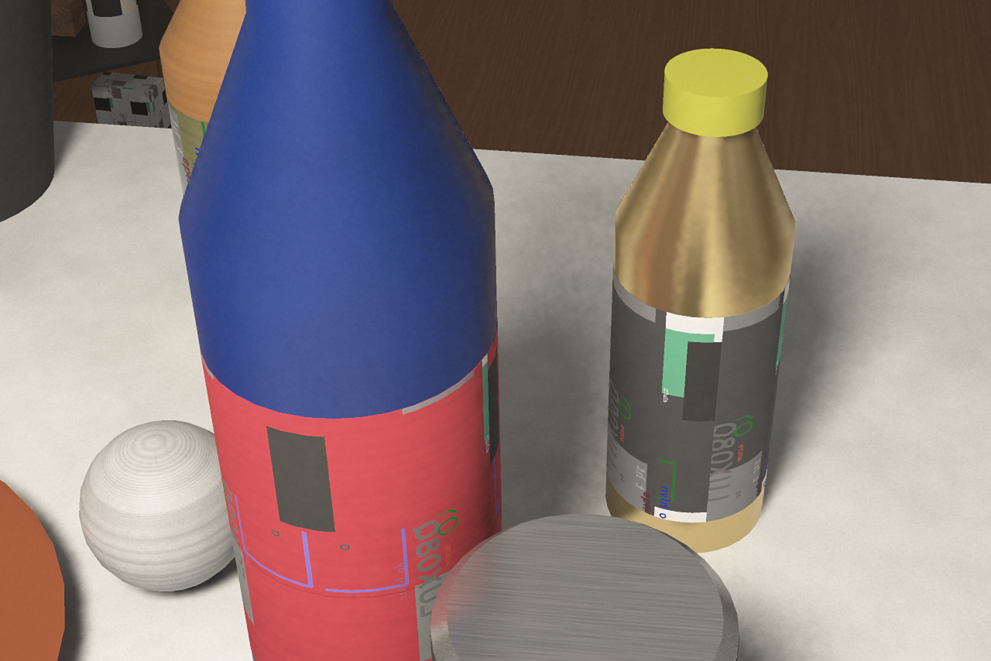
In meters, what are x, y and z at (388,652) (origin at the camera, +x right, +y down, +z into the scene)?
(-0.029, 0.087, 0.419)

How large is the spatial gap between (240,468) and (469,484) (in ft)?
0.19

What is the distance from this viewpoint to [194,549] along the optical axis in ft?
1.64

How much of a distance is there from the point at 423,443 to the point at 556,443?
0.21 metres

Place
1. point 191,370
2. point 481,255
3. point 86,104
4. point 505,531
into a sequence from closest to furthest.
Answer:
point 481,255 < point 505,531 < point 191,370 < point 86,104

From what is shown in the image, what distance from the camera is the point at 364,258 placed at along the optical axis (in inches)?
13.58

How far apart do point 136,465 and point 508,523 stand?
133 mm

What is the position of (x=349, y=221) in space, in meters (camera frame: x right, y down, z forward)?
(-0.032, -0.024, 0.342)

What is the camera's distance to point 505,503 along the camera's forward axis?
559mm

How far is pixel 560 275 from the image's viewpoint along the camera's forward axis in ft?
2.20

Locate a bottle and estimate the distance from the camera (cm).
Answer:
(698,310), 47.5 cm

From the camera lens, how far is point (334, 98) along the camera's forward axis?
33.6 centimetres

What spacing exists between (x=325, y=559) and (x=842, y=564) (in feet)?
0.70

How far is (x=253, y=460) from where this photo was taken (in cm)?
38.6

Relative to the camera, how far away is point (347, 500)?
38.4 cm

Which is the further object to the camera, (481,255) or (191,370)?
(191,370)

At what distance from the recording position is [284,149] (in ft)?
1.11

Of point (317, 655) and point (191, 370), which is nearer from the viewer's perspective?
point (317, 655)
